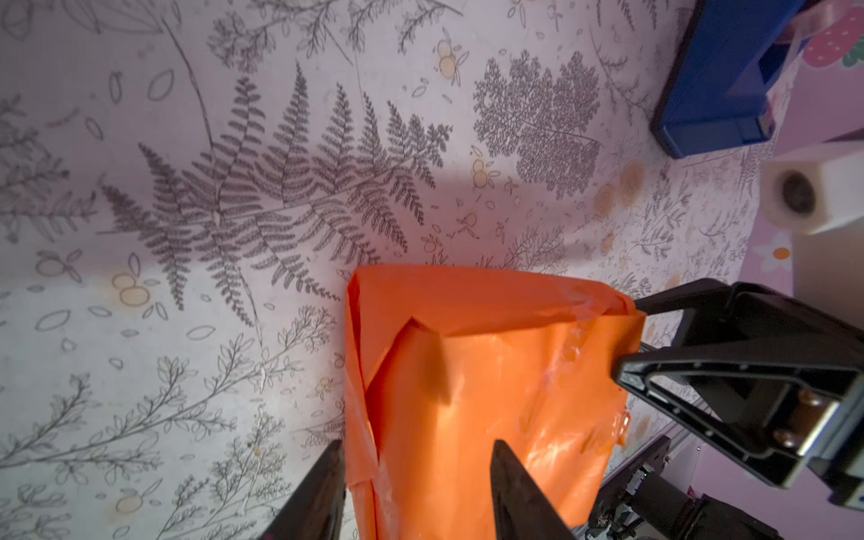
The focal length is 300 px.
Along the approach direction, how far is the orange paper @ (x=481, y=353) past the fingertips?
Answer: 0.027 metres
Sideways adjustment for the orange paper?
Answer: Right by 0.022 metres
